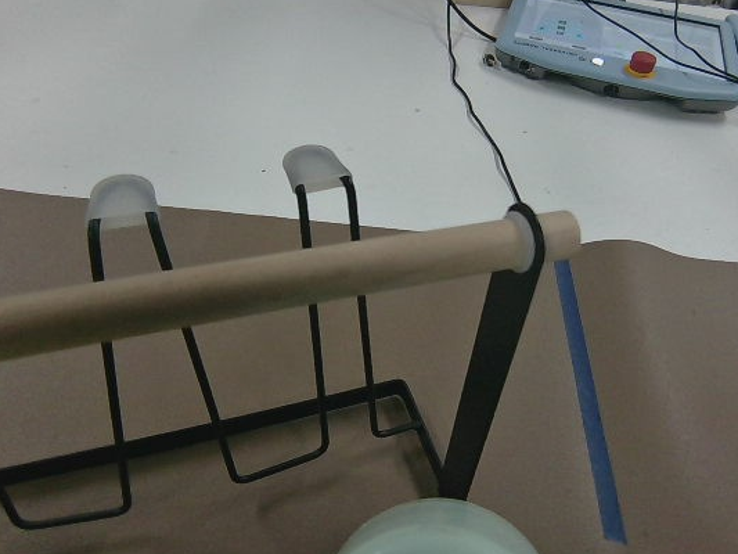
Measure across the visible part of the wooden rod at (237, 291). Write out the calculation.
Physical size ≈ 1.4 cm
Edges: (232, 261), (242, 316)
Apparent size = √((242 − 232)² + (316 − 261)²) = 56 px
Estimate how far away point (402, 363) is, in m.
0.355
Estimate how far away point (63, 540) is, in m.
0.272
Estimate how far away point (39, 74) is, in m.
0.715
